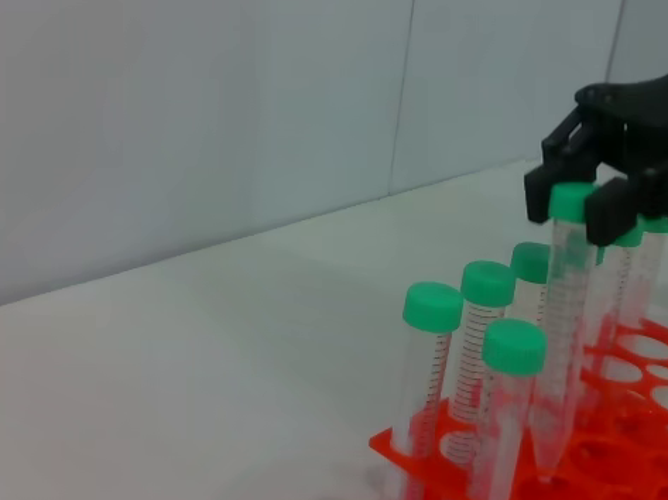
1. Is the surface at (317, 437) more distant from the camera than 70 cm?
no
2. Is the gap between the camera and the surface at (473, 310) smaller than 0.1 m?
no
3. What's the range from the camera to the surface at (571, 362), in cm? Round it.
~33 cm
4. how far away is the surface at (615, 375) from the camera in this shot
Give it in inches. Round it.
~16 in
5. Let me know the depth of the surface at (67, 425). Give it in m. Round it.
~0.41 m
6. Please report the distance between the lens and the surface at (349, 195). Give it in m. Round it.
~0.72 m
